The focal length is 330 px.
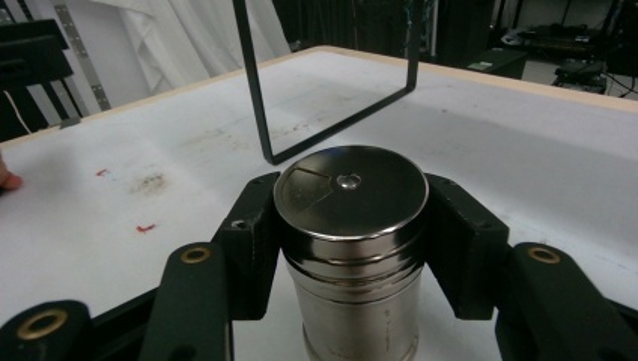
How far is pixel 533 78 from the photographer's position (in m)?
2.183

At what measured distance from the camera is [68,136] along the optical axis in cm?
33.1

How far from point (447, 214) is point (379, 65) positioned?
399 millimetres

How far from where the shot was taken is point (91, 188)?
0.810 ft

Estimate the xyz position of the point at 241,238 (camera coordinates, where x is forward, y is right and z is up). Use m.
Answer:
(0.069, -0.016, -0.012)

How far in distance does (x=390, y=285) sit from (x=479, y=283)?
1.9cm

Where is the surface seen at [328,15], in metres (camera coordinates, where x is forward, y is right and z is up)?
(1.464, 0.045, 0.736)

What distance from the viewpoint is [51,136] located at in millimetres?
335

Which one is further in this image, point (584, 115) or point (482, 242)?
point (584, 115)

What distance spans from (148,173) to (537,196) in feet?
0.913

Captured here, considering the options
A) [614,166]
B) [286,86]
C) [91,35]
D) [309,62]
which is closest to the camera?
[614,166]

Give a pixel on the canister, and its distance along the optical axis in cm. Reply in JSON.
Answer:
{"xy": [354, 242], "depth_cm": 6.5}

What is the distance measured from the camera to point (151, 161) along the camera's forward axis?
274mm

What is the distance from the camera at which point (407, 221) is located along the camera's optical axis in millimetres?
68

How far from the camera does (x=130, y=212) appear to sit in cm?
21.9

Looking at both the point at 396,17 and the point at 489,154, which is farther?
the point at 396,17

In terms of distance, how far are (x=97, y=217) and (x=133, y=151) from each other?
91 mm

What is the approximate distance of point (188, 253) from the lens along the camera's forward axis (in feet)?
0.221
